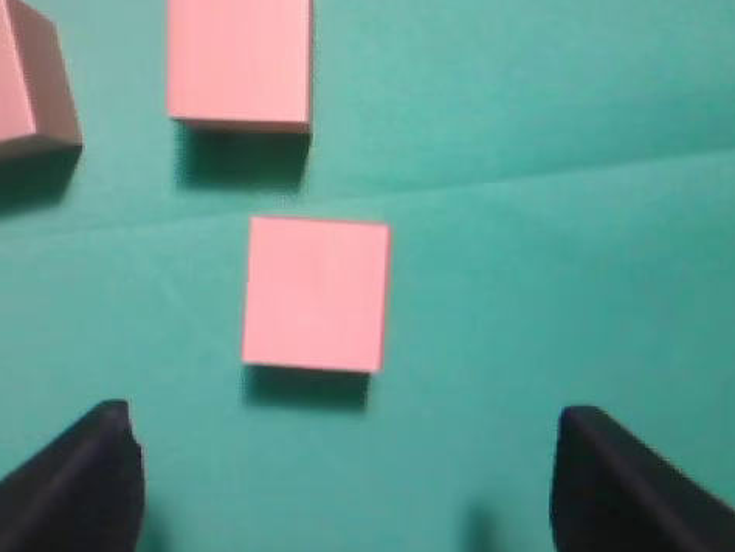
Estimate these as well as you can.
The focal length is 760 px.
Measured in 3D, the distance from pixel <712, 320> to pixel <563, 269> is 4.3 cm.
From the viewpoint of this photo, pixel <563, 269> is 19.1 cm away.
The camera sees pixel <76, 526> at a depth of 9.4 cm.
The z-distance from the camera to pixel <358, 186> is 18.6 cm.
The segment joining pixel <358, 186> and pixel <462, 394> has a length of 5.8 cm.
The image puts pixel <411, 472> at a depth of 19.3 cm.
